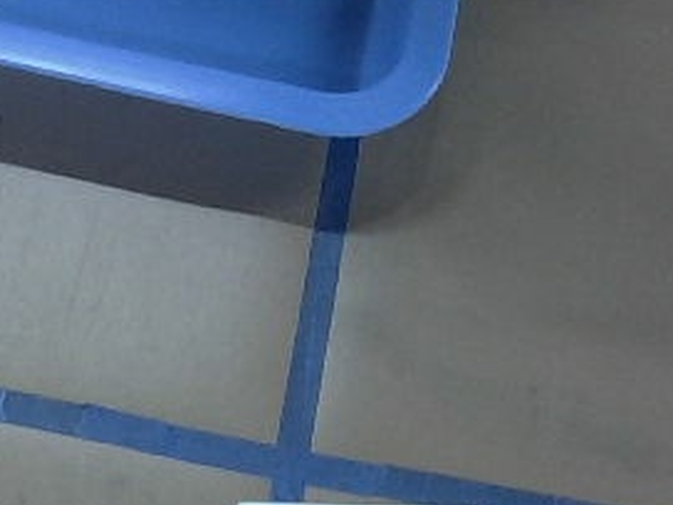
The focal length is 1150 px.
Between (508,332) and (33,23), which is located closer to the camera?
(508,332)

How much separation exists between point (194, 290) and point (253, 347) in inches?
1.00

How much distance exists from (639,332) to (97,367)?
16.6cm

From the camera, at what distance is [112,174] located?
358 mm

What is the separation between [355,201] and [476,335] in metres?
0.057

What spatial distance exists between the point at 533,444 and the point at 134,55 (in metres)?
0.164

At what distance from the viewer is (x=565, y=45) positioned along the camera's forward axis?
408mm

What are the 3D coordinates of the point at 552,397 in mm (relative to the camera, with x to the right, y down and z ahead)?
(65, 44, 348)

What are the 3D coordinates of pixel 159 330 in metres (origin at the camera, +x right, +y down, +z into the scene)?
(-0.052, 0.023, 0.338)

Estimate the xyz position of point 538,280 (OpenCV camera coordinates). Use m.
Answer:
(0.063, 0.009, 0.365)

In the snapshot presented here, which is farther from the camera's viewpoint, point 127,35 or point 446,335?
point 127,35

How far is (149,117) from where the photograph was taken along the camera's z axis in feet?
1.212

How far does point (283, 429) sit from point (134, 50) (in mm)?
120

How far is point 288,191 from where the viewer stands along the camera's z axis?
1.198 feet

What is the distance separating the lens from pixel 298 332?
0.345 metres

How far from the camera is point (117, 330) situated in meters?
0.336

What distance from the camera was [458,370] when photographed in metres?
0.347

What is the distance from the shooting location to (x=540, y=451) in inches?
13.36

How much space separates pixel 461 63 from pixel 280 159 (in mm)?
75

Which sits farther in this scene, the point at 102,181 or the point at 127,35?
the point at 127,35

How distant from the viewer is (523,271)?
1.199 feet
